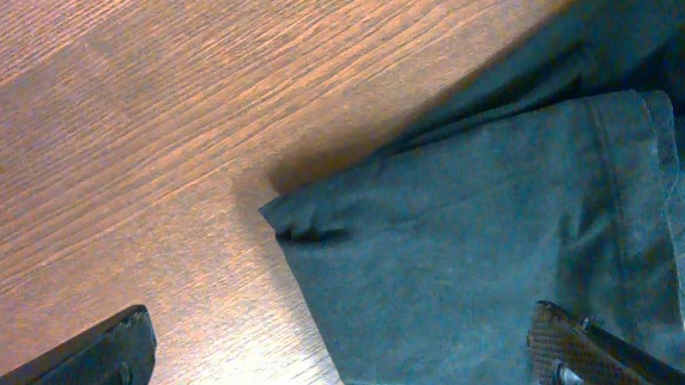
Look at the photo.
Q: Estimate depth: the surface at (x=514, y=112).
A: 0.218 meters
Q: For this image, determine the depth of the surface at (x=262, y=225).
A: 0.243 meters
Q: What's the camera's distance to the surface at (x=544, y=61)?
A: 0.220 meters
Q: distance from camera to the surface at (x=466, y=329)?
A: 0.239 meters
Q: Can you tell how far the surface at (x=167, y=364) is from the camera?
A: 0.257 meters
